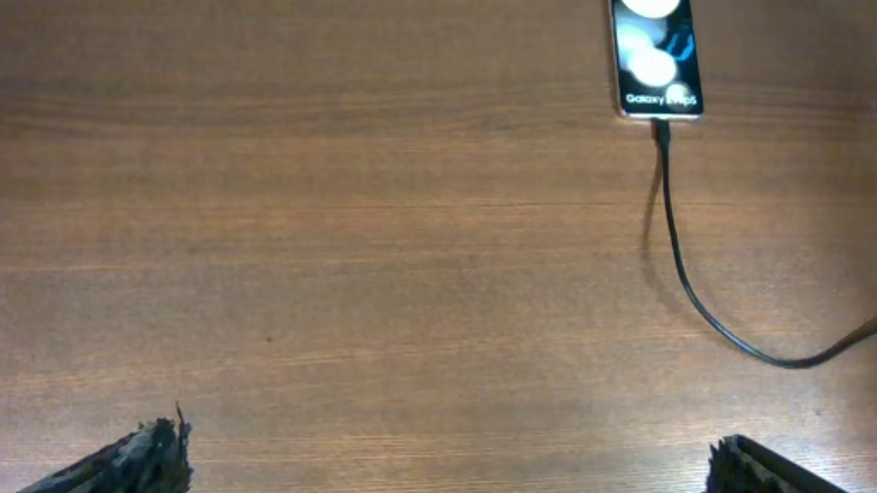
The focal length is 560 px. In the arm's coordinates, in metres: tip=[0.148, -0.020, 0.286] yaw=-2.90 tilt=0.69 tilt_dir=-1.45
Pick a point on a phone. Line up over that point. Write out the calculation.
Phone: pixel (659, 88)
Going straight down, the gripper lands at: (414, 412)
Gap right in the image ≈ 0.191 m
Gap up in the image ≈ 0.256 m
Image right, in the arm's axes = (cos(yaw), sin(yaw)) = (cos(-2.90), sin(-2.90)) = (-0.971, -0.239)
Image up, in the arm's axes = (-sin(yaw), cos(yaw)) = (0.239, -0.971)
Move = gap right × image right + gap up × image up = 0.191 × (-0.971, -0.239) + 0.256 × (0.239, -0.971) = (-0.124, -0.294) m
New position = tip + move = (0.148, -0.020) + (-0.124, -0.294) = (0.024, -0.314) m
Distance to move = √((-0.124)² + (-0.294)²) = 0.319 m
Lined up to begin with (within 0.02 m)? 0.319 ≥ 0.02, so no
